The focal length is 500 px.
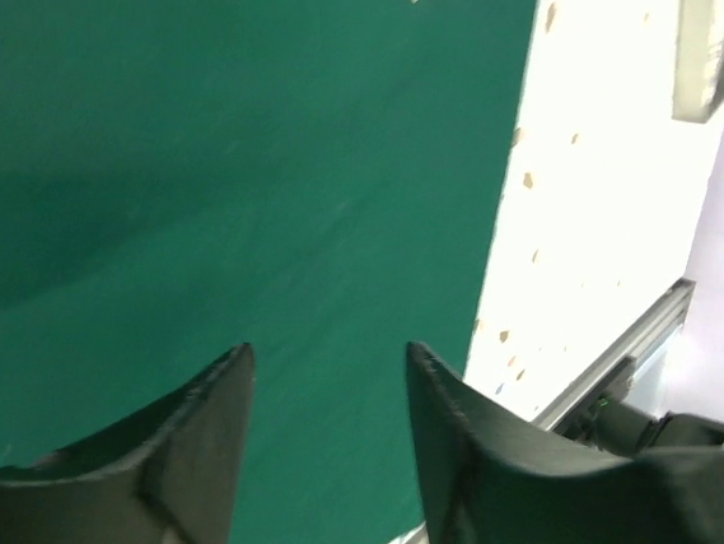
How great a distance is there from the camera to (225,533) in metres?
0.103

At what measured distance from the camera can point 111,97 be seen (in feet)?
0.516

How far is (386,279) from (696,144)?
492 millimetres

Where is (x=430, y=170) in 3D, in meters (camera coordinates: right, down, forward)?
(0.037, -0.056, 0.271)

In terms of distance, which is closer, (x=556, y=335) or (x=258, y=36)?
(x=258, y=36)

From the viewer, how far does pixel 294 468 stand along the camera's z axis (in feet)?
0.918

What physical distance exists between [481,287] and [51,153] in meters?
0.271

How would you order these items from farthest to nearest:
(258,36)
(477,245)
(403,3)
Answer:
1. (477,245)
2. (403,3)
3. (258,36)

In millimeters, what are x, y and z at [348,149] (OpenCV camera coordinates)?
(-7, -56, 229)

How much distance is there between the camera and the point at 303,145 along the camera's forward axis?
0.212 meters

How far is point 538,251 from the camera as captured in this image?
39.4cm

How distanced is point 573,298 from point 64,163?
1.433ft

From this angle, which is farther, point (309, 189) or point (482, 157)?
point (482, 157)

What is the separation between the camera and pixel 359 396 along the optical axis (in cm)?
29.7

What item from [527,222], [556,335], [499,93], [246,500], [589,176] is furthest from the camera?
[556,335]

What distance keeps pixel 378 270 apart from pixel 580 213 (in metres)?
0.239

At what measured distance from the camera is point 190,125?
17.7 centimetres

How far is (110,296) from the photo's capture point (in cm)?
17.9

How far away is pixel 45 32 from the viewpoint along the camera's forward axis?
141mm

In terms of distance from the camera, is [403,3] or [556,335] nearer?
[403,3]

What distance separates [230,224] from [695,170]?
1.997 ft

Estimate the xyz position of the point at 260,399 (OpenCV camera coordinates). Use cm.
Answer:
(-5.0, 6.3, 24.5)

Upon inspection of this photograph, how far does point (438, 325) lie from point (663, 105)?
331 mm
